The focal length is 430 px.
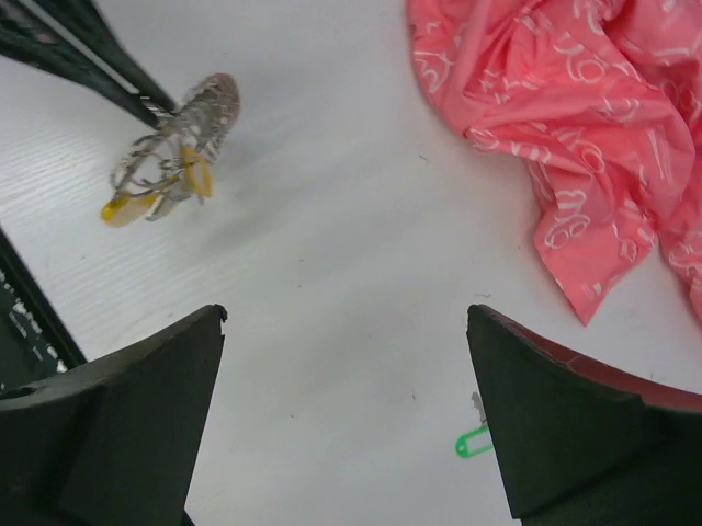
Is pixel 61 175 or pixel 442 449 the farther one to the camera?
pixel 442 449

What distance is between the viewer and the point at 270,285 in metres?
0.339

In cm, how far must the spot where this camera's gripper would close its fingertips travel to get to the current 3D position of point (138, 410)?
7.5

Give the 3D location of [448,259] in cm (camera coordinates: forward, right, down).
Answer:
(38.2, 8.7, -0.5)

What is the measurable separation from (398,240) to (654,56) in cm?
23.8

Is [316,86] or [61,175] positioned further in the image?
[316,86]

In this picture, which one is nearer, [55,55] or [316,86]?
[55,55]

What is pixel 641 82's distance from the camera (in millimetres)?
343

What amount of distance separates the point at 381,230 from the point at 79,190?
226mm

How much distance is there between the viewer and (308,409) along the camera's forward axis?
355 millimetres

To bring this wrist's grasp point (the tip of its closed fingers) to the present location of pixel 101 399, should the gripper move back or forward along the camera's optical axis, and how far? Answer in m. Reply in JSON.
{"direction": "back", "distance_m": 0.074}

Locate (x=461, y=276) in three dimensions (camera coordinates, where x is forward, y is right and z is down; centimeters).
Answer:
(38.7, 10.0, 1.1)

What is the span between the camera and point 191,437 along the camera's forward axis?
0.119 m

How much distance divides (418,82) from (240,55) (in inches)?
5.76

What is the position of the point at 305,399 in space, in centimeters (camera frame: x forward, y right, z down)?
(35.4, -3.7, 11.2)

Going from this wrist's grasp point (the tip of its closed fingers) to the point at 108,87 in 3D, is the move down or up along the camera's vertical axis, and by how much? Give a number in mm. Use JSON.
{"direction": "up", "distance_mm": 75}

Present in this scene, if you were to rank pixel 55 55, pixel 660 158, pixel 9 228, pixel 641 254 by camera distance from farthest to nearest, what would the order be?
1. pixel 641 254
2. pixel 660 158
3. pixel 9 228
4. pixel 55 55

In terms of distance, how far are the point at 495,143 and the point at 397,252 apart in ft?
0.382

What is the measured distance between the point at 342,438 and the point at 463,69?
0.310 meters

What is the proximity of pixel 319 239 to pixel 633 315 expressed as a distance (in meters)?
0.346

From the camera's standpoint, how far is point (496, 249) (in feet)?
1.297

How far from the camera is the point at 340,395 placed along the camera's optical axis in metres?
0.362

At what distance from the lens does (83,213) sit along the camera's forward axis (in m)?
0.299

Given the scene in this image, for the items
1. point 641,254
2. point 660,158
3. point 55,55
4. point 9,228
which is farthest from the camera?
point 641,254

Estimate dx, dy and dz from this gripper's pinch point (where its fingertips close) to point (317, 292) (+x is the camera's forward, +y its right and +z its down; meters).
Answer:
(0.201, -0.025, 0.006)

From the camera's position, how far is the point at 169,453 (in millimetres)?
104

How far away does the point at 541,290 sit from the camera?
413 millimetres
